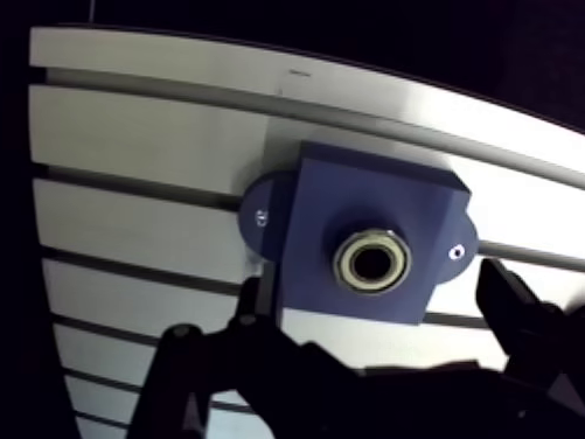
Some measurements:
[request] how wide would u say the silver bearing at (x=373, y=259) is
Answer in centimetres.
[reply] about 3 cm
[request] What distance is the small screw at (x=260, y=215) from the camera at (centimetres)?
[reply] about 20 cm
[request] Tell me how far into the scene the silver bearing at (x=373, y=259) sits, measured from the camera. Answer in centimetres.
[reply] about 19 cm
